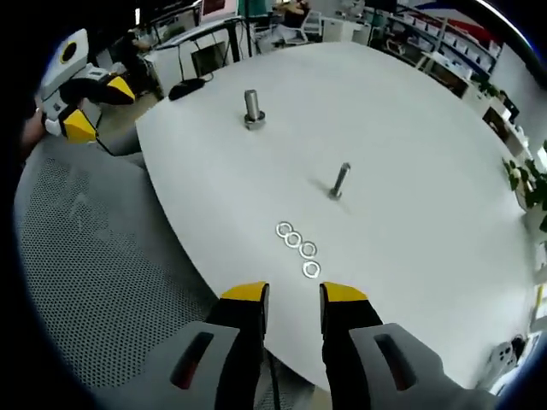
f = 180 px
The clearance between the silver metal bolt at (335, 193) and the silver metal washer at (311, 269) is 7.9 centimeters.
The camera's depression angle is 63°.
